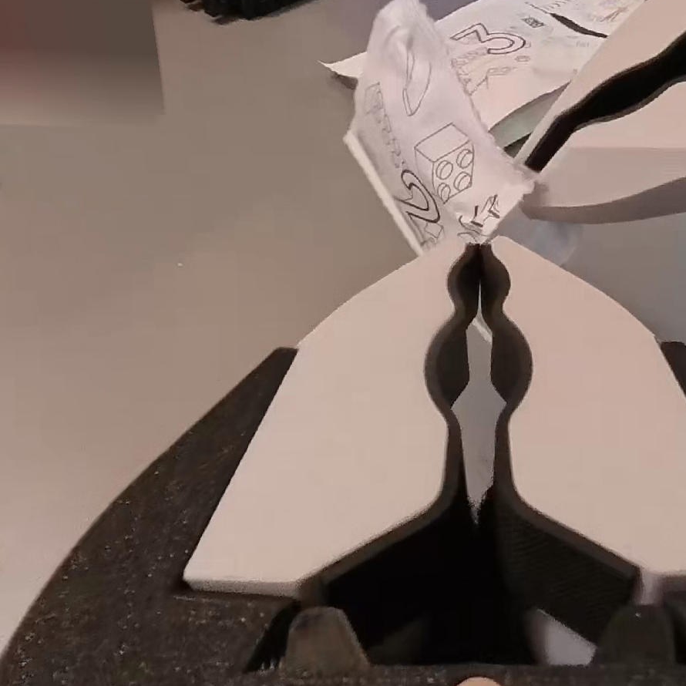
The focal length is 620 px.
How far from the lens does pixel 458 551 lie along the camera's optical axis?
0.174m

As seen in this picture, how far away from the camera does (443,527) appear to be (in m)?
0.071

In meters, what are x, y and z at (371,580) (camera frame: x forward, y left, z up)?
(0.070, -0.004, -0.025)

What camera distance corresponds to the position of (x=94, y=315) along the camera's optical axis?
0.242 metres

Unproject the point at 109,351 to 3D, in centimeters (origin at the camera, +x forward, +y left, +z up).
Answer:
(23.1, 7.4, -0.2)

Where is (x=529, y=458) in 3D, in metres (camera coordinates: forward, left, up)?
(0.076, -0.024, -0.014)

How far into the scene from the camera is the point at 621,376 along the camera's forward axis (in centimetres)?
8.3

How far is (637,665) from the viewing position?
0.178ft

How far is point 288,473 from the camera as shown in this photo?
8.1 centimetres

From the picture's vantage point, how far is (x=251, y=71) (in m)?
0.333

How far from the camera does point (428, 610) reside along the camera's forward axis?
16.8cm

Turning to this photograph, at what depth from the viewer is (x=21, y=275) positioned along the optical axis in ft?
0.845
